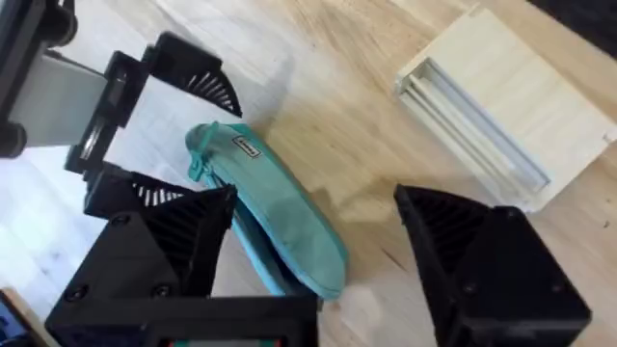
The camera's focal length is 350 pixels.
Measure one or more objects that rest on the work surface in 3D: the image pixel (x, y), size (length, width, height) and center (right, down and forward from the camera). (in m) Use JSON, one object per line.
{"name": "teal pencil case", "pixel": [289, 243], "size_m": [0.210, 0.074, 0.104], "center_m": [-0.038, 0.038, 0.373]}

